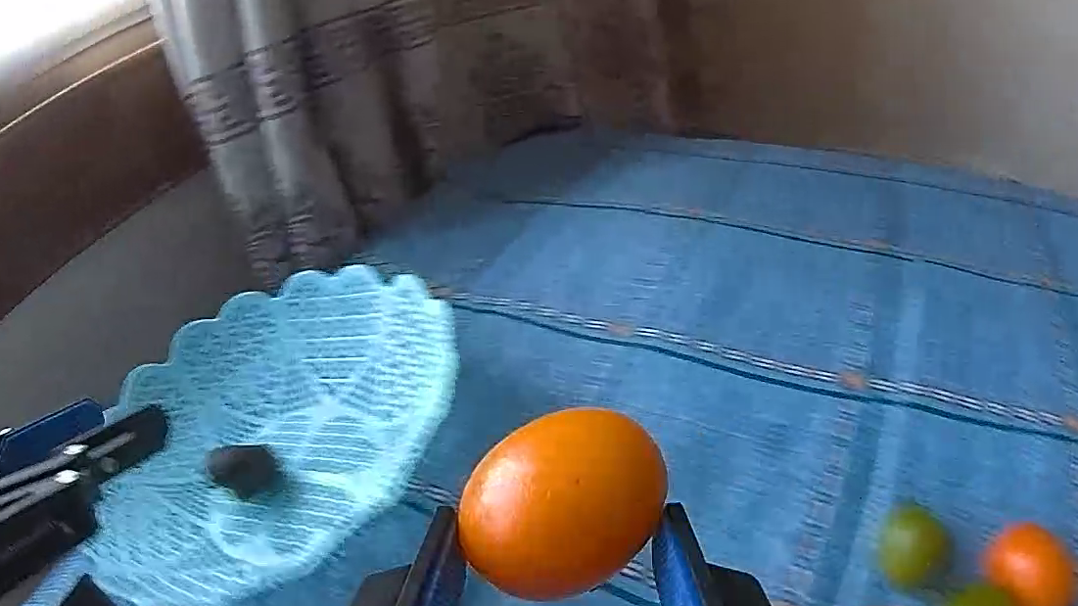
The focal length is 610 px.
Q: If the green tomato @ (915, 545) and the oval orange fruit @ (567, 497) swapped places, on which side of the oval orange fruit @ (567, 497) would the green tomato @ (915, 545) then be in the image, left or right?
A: Left
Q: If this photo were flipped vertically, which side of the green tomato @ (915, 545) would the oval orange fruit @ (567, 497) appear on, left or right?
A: Left
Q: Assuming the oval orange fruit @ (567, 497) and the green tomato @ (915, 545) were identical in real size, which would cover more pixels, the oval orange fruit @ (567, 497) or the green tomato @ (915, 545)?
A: The oval orange fruit
